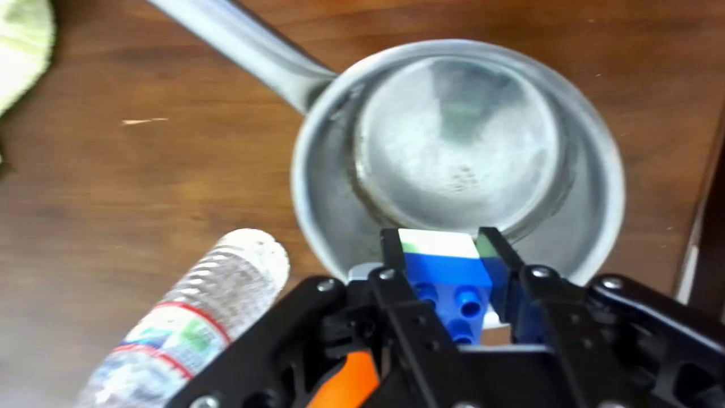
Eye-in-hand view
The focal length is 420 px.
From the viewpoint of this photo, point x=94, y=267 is 0.42 m away.
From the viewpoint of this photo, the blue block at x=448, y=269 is 0.15 m away.
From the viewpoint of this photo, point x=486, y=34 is 0.22 m away.
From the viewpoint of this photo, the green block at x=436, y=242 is 0.17 m away.
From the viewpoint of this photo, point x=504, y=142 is 0.23 m away.
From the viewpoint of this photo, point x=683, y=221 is 0.25 m away.
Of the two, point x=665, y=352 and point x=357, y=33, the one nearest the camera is point x=665, y=352.
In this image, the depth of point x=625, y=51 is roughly 0.21 m.
